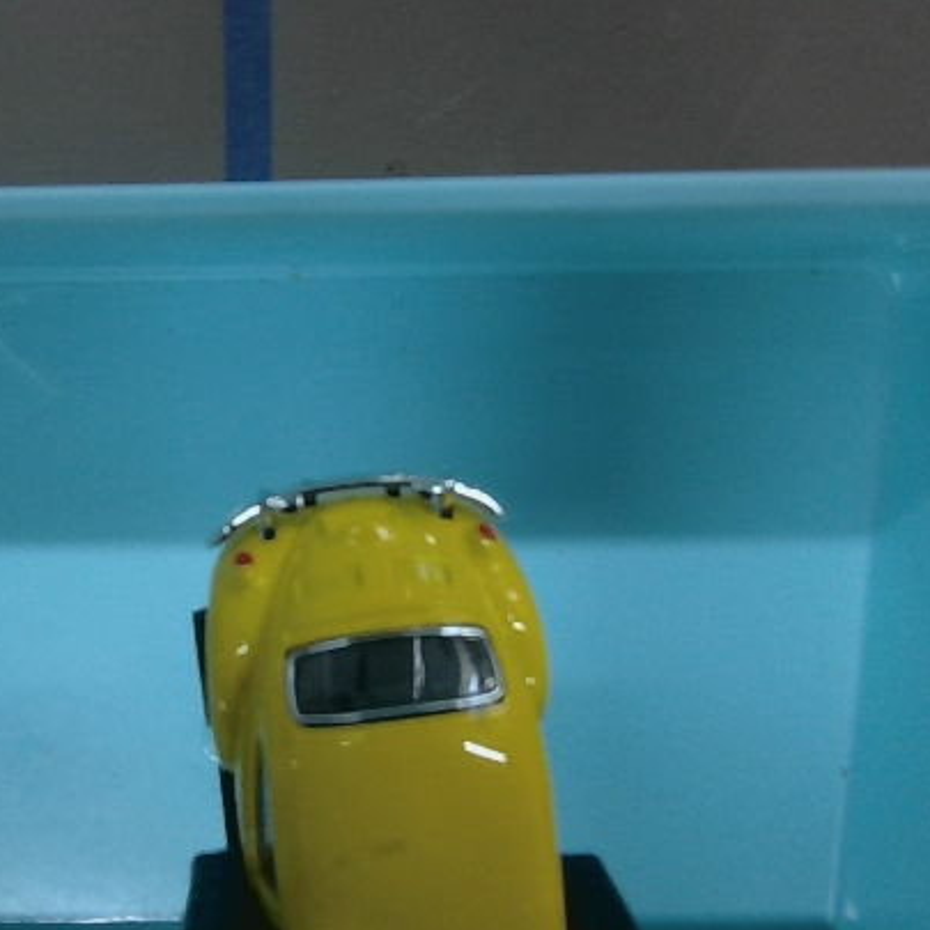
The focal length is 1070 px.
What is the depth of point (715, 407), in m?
0.237
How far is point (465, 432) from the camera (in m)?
0.240
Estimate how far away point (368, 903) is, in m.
0.126
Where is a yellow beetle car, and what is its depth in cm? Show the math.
Location: (377, 669)
Edge pixels: (236, 795), (547, 772)
Size in pixels = √((547 - 236)² + (795 - 772)²) = 312 px
Real size ≈ 3.9 cm
Distance = focal length × real size / size in pixels = 1070 × 3.9 / 312 = 13.4 cm
